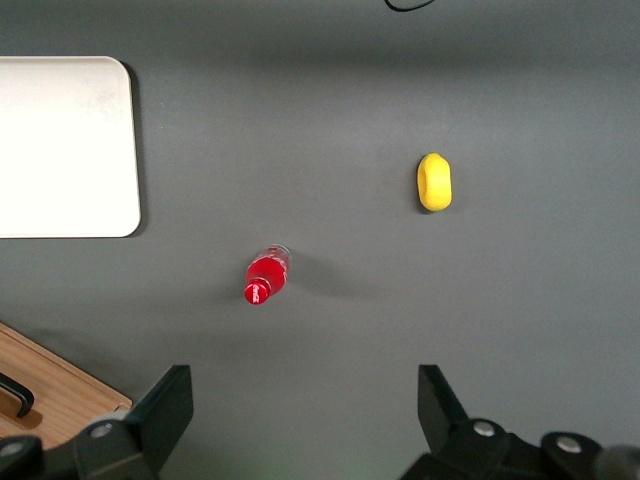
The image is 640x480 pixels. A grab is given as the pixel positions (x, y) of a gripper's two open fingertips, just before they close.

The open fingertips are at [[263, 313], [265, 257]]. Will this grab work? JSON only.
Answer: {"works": true}

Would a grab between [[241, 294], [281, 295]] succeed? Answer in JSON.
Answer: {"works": true}

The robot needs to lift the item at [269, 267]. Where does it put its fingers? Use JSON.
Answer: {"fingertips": [[231, 281], [288, 300]]}

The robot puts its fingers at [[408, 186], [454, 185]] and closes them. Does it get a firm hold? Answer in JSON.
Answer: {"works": true}

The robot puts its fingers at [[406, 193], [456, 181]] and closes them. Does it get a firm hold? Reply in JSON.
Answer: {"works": true}

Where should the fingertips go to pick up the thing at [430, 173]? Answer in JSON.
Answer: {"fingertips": [[429, 211], [437, 152]]}

